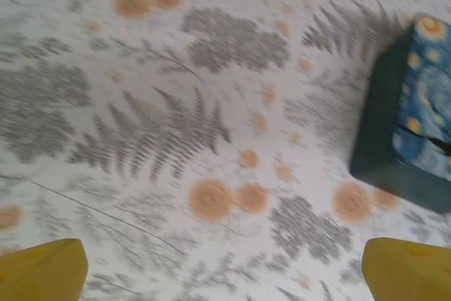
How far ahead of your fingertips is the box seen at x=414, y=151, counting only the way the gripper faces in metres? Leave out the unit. 0.158
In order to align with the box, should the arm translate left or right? right
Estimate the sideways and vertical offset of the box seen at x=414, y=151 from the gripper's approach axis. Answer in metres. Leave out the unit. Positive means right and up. 0.156, -0.049
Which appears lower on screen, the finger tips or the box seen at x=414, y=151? the finger tips
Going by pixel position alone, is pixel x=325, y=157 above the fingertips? yes
